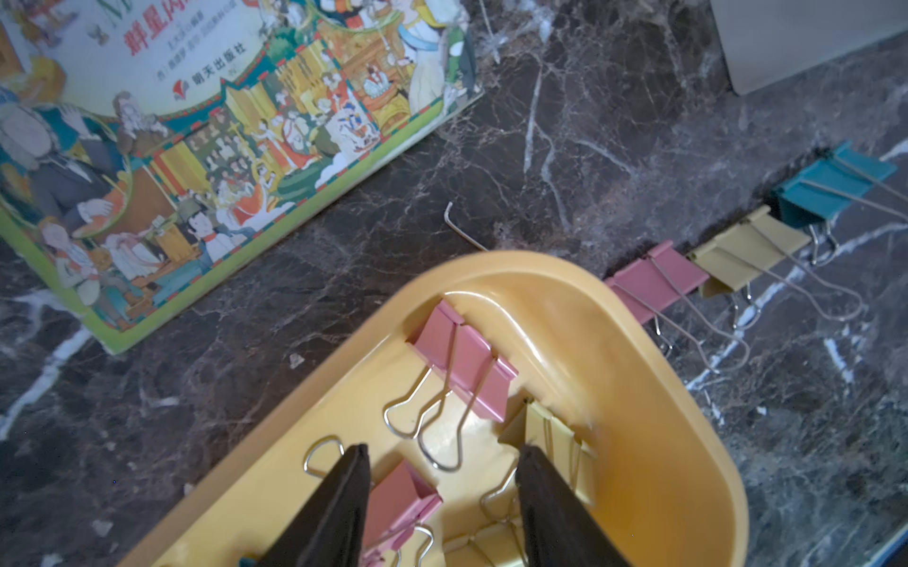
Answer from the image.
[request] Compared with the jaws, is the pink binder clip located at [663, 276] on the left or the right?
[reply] Right
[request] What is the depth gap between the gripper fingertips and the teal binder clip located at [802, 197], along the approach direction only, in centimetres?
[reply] 10.7 cm
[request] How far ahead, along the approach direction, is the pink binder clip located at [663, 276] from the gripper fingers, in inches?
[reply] 3.1 in
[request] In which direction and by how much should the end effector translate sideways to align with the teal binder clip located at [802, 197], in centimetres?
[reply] Right: 19.1 cm
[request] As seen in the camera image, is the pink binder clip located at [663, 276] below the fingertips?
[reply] No
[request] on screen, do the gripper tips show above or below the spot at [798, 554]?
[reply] Above
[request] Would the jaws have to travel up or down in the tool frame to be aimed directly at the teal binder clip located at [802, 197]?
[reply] Up
